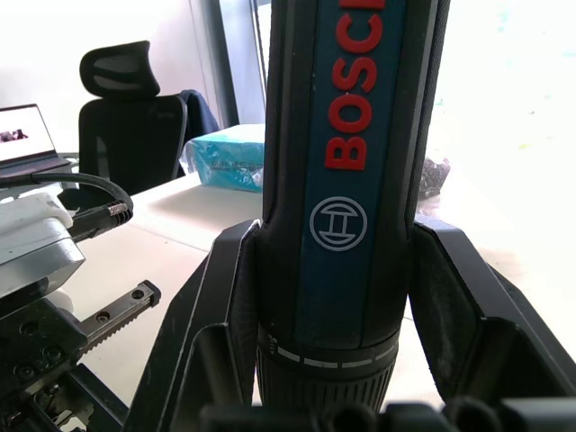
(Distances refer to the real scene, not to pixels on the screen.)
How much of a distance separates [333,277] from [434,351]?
0.084 feet

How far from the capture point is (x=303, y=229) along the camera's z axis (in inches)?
2.88

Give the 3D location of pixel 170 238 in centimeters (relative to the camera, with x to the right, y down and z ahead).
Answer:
(-17.4, 3.8, 51.8)

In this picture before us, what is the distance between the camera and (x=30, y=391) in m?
0.152

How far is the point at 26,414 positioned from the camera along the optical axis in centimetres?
15.3

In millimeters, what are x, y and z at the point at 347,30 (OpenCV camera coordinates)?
(11, -33, 63)

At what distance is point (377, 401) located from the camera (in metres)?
0.091

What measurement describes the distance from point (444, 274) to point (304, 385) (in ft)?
0.143

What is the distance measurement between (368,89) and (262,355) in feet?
0.226

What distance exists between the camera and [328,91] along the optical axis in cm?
6.5

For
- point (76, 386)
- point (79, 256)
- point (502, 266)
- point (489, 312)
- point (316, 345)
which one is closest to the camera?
point (489, 312)

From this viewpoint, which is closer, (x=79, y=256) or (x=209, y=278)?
(x=209, y=278)

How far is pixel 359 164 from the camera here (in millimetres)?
68

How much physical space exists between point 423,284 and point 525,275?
349 millimetres

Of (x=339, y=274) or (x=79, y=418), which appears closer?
(x=339, y=274)

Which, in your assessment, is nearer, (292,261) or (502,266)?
(292,261)

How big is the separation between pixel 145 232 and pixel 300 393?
1.691 ft

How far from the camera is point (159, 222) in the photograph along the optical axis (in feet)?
1.905

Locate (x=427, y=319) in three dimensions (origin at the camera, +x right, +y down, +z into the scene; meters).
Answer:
(0.030, 0.023, 0.076)

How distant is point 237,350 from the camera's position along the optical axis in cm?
6.5

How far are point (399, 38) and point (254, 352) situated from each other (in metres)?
0.072

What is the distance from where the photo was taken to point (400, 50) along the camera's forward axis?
0.063m

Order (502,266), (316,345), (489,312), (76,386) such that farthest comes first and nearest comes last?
1. (502,266)
2. (76,386)
3. (316,345)
4. (489,312)
